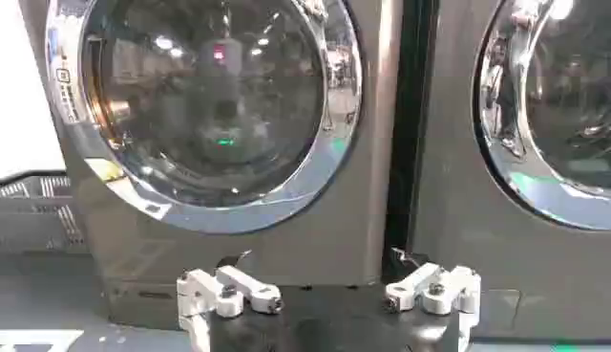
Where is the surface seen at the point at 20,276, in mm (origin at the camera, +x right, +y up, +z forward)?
(-959, -313, 1041)

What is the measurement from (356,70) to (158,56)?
365 mm

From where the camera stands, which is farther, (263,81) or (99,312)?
(99,312)

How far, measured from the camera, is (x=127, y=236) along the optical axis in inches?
27.74

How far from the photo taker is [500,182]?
2.003ft

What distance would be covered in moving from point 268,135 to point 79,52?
13.95 inches

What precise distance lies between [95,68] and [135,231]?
0.339 meters

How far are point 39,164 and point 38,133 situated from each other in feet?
0.484

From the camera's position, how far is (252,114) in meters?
0.611

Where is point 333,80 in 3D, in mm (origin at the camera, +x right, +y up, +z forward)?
(43, 179, 559)

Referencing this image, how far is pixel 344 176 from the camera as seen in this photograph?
2.040 feet

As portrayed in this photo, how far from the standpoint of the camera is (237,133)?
62.6 cm

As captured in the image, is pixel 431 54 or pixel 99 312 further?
pixel 99 312

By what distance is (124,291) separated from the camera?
761 mm

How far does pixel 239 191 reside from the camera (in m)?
0.645

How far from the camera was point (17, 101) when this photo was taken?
4.372 feet

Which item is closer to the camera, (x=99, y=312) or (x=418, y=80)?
(x=418, y=80)

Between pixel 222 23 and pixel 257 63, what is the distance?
86 millimetres

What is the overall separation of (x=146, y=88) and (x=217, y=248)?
356mm

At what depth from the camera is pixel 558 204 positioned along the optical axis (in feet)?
1.983

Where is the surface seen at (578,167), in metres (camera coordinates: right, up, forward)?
(0.509, 0.027, 0.592)
